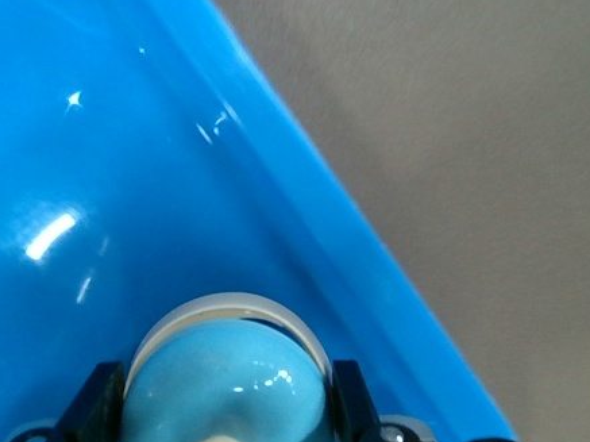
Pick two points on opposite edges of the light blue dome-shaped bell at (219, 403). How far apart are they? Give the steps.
Physical size ≈ 5.4 cm
Endpoints: (123, 403), (331, 403)
Size in pixels = 331 − 123 = 208 px
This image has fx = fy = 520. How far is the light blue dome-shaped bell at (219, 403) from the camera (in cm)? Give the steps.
Depth = focal length × physical size / size in pixels = 520 × 5.4 / 208 = 13.5 cm
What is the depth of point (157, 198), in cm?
17.4
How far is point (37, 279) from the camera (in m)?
0.179
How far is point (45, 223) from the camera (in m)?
0.176
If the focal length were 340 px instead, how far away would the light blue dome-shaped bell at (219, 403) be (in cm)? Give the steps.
Depth = focal length × physical size / size in pixels = 340 × 5.4 / 208 = 8.8 cm
